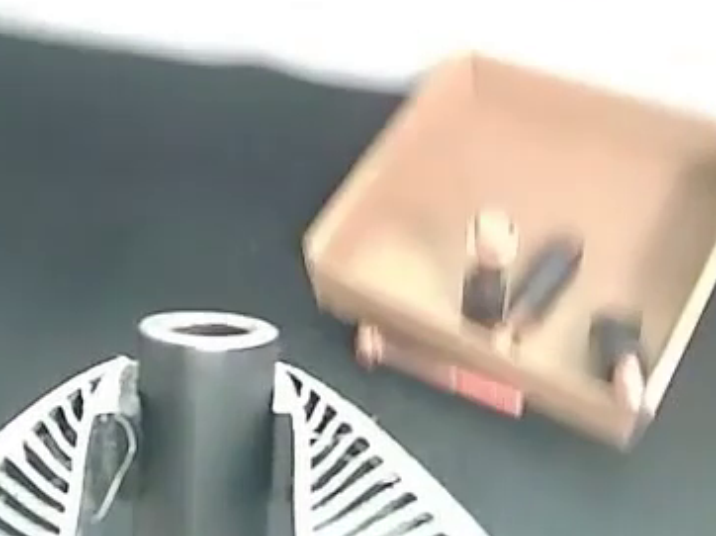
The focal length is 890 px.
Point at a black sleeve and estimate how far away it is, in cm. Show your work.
Position in the image: (204, 463)
Edges: (140, 455), (271, 458)
Apparent size = √((271 - 140)² + (458 - 455)²) = 131 px
Actual size ≈ 1.9 cm
Depth = focal length · actual size / apparent size = 890 · 1.9 / 131 = 12.9 cm
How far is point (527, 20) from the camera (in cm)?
49.7
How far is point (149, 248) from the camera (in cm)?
50.0
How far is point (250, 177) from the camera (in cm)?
51.8
